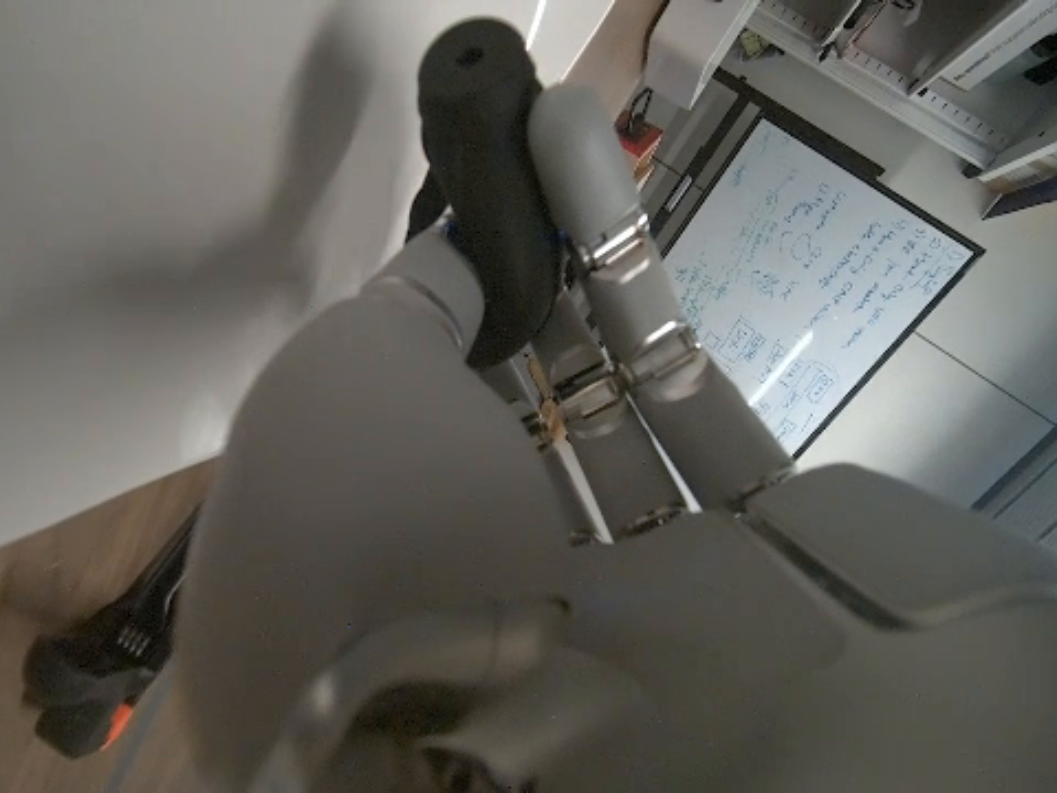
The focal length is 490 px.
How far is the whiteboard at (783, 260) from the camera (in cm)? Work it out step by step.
Real size ≈ 75.8 cm
Edges: (710, 194), (887, 353)
Size in the image = √((887 - 710)² + (353 - 194)²) = 238 px
Distance from the camera = focal length · real size / size in the image = 490 · 75.8 / 238 = 156.1 cm
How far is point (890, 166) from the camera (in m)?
1.606
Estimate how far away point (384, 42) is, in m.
0.116
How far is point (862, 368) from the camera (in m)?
1.649
